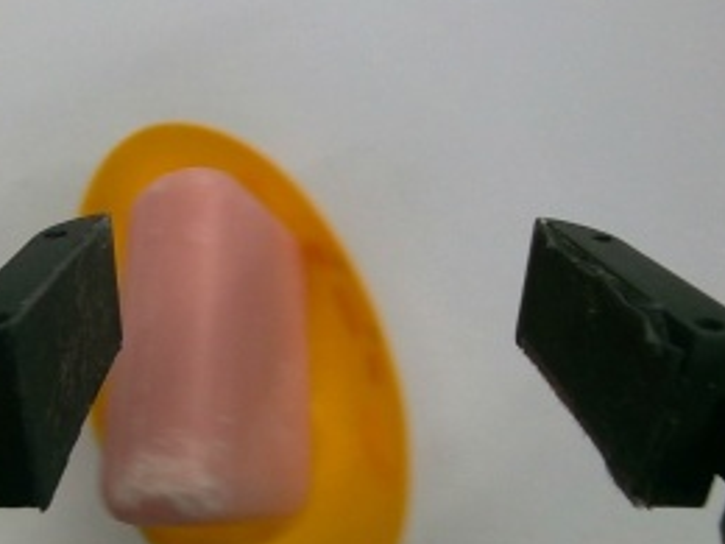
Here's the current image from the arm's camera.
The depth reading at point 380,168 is 22.9 centimeters.
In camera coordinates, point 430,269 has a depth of 21.9 centimeters.
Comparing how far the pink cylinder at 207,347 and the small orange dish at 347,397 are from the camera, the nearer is the pink cylinder.
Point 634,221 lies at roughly 24.3 centimeters from the camera.
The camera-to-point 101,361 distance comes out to 9.3 centimeters.
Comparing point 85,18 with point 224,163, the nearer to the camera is point 224,163.
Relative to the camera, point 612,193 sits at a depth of 24.5 centimeters.
